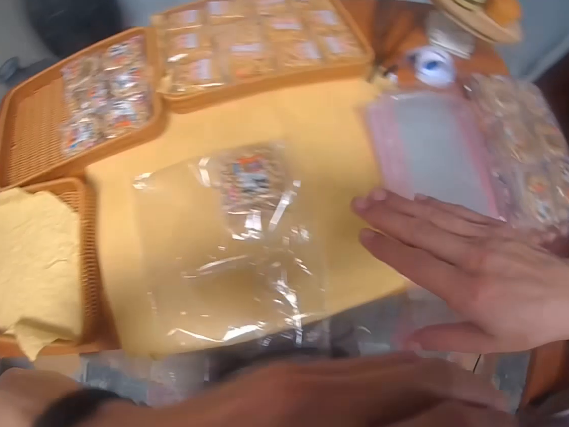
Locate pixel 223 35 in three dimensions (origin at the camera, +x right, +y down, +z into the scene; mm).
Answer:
(-98, -305, 460)

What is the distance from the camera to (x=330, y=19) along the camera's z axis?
47.6 centimetres

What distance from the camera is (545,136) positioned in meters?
0.378

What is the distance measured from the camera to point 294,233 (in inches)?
16.07

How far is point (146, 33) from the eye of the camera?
0.446m

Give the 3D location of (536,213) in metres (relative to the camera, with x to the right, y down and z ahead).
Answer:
(0.394, -0.010, 0.364)

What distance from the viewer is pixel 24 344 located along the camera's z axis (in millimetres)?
295

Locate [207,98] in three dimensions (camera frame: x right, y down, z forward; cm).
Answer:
(-11.1, -17.1, 42.7)

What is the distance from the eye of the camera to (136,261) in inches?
15.36

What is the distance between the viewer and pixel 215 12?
469 millimetres

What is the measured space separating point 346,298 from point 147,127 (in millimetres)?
368

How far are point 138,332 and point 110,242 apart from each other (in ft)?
0.444

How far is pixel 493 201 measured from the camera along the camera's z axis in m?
0.424

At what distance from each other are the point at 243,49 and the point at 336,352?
0.533m

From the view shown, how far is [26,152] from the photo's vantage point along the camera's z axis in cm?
41.4
